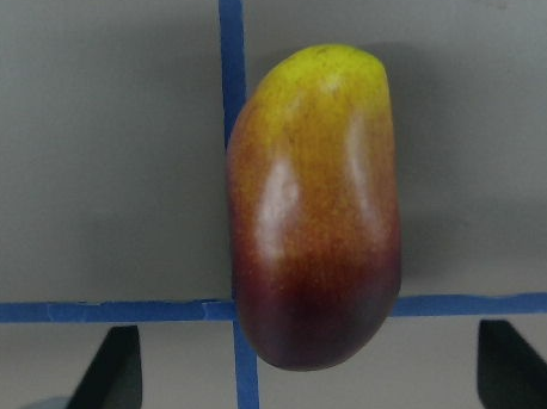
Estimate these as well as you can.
- Camera frame question: should the TCP go up or down to point at the mango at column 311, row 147?
- Up
- Camera distance of the mango?
- Around 18 cm
